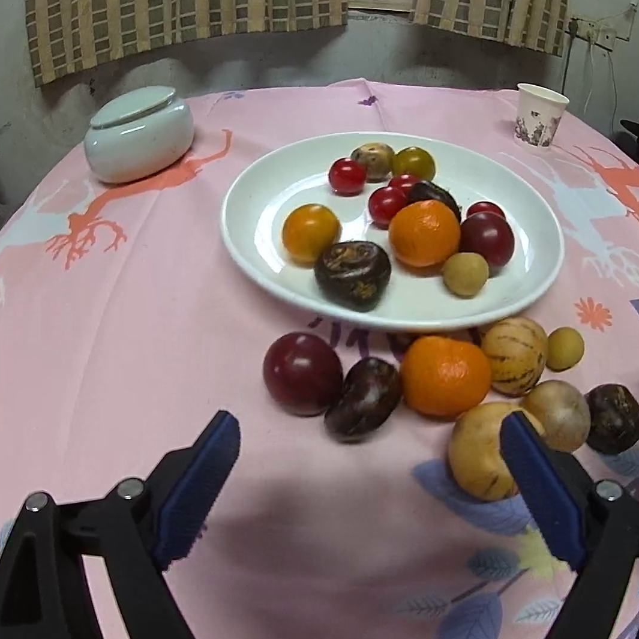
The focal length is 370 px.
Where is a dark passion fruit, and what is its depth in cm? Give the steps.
Position in the image: (351, 275)
Edges: (317, 259), (387, 285)
Apparent size = sqrt((387 - 317)^2 + (285 - 259)^2) = 75 px
True size: about 4.3 cm
Distance from the camera = focal length * true size / apparent size = 370 * 4.3 / 75 = 21.2 cm
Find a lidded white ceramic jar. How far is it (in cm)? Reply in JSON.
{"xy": [139, 132], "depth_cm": 29.6}
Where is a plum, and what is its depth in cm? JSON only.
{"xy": [486, 236], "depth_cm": 22.6}
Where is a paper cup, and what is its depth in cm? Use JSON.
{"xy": [542, 114], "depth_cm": 38.6}
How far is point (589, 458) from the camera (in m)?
0.168
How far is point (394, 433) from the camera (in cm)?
17.8
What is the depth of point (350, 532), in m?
0.144
